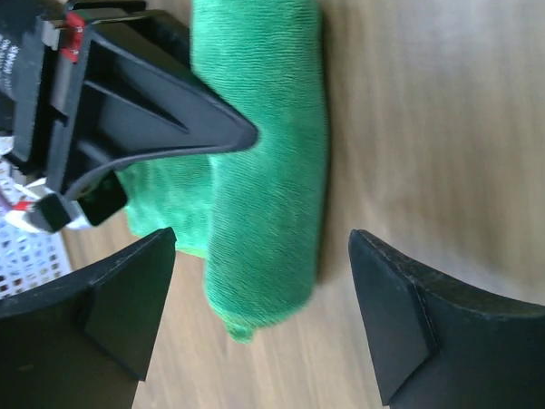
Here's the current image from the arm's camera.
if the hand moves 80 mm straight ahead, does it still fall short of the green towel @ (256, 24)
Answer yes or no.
No.
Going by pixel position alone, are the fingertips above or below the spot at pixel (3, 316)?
Above.
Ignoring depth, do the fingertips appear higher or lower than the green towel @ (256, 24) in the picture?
Lower.
